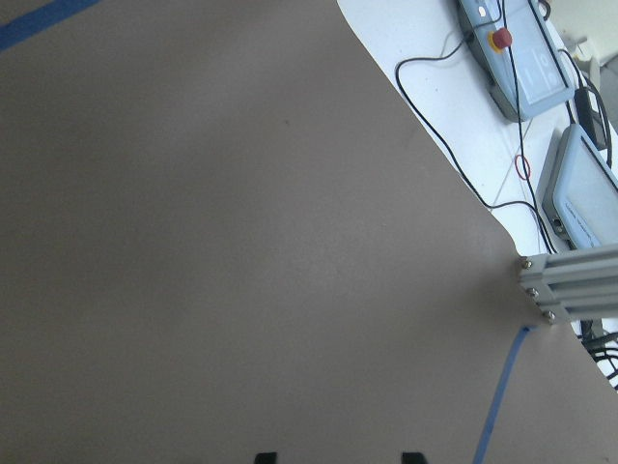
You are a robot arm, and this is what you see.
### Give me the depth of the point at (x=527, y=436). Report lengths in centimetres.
39.3 centimetres

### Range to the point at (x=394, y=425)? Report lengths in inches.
12.2 inches

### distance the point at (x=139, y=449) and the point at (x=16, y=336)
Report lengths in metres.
0.078 metres

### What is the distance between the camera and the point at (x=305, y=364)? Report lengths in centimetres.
28.2 centimetres

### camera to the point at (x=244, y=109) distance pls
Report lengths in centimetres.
30.1 centimetres

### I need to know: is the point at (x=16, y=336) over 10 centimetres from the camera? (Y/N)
Y

